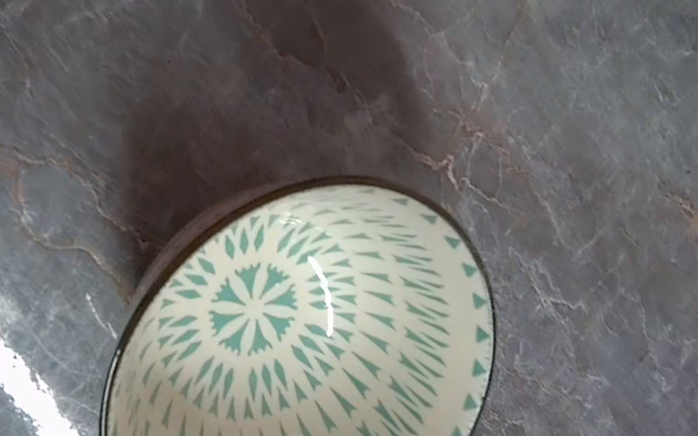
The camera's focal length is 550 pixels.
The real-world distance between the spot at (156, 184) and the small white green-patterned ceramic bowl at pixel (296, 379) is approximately 8.7 centimeters.
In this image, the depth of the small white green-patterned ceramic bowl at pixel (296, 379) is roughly 21.1 centimeters.
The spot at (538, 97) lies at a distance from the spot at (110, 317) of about 18.5 centimeters.
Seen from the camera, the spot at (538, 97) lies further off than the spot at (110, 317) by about 6.7 centimeters.
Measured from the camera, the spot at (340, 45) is 19.6 centimeters away.
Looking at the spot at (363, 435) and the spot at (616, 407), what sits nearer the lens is the spot at (363, 435).
